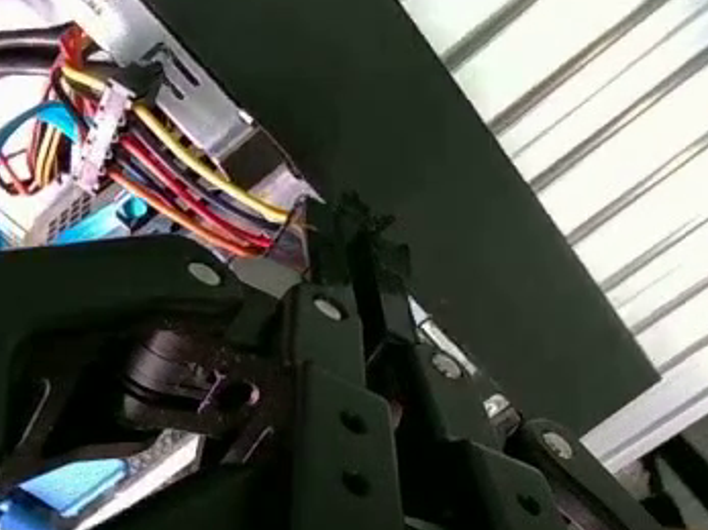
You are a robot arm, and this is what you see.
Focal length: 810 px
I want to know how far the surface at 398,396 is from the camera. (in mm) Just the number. 125
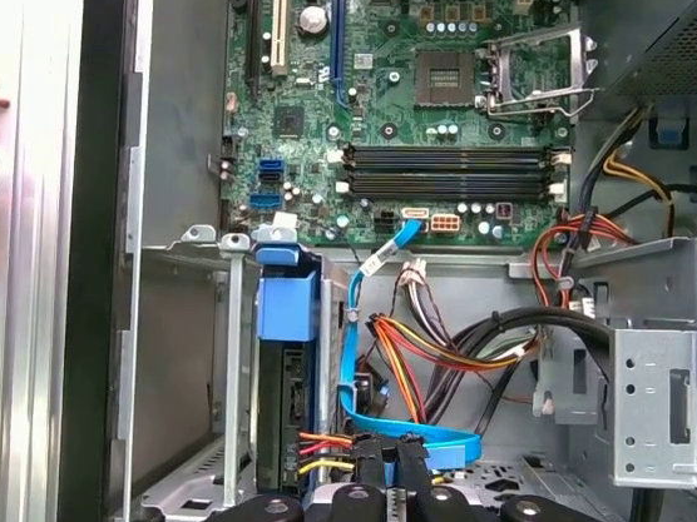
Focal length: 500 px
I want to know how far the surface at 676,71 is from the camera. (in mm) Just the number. 279
